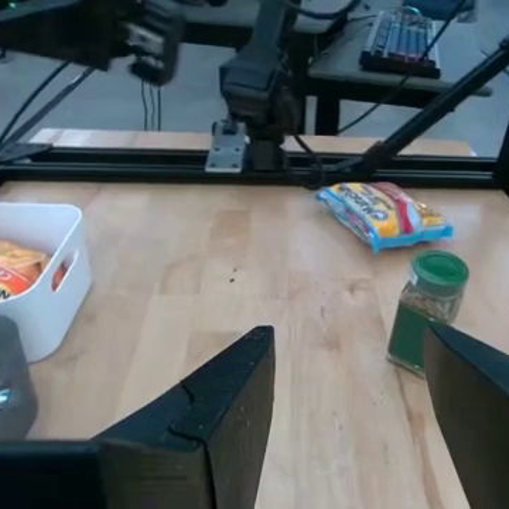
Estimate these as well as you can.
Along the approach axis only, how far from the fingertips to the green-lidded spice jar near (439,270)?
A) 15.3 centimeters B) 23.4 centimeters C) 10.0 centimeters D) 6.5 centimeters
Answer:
B)
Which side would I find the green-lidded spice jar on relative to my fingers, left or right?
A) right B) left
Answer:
A)
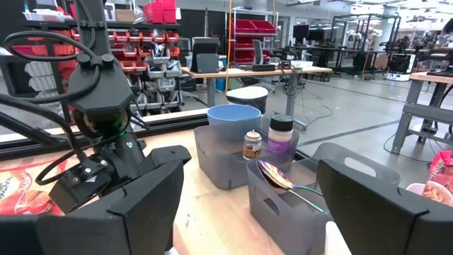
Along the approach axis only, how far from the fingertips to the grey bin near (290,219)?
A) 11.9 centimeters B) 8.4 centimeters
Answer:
A)
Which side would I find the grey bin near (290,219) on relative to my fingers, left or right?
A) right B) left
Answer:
A)
